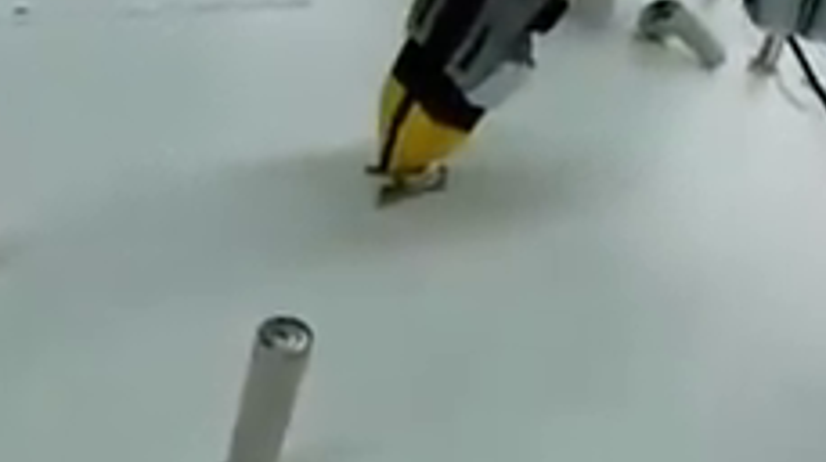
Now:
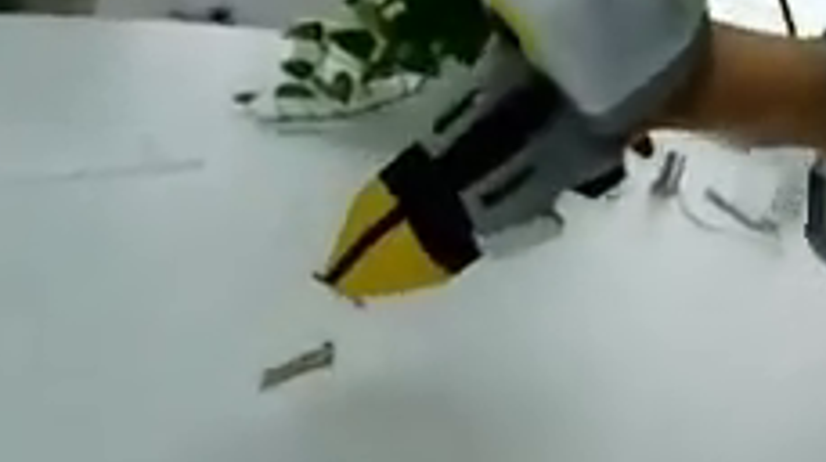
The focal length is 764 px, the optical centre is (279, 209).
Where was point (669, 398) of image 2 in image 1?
[768, 257]
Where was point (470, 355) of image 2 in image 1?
[579, 193]
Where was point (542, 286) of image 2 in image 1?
[647, 140]
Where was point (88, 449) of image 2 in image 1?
[207, 251]
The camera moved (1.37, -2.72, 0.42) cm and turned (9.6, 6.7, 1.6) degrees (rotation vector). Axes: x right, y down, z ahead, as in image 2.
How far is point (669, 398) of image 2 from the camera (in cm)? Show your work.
Same point in image 1: (768, 257)
Lens distortion: too large to triangulate
Estimated depth ≈ 43.8 cm
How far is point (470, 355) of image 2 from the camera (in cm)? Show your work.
Same point in image 1: (579, 193)
Lens distortion: too large to triangulate
Estimated depth ≈ 43.8 cm
